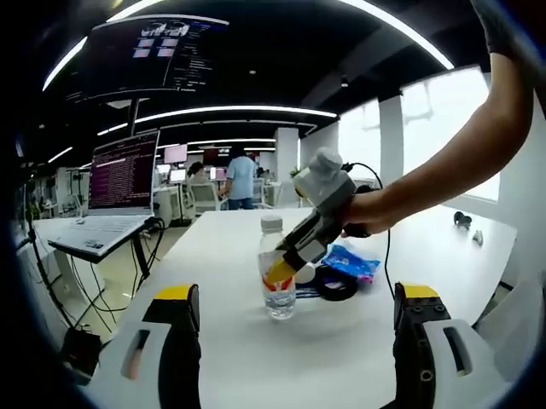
The camera sees point 236,175 at a depth of 2.58 m.
The camera sees the white counter at 222,256 at a depth of 0.52 m.
The camera sees point 270,198 at a depth of 3.51 m.
The camera sees point 337,106 at a depth of 3.94 m.
The camera sees point 310,315 at a depth of 0.29 m.
The camera sees point 223,172 at a depth of 3.30 m.
Relative to the camera, point 392,164 sits at a depth of 2.86 m.
A straight line from the white counter at 222,256 to point 270,198 would be 3.02 m long.
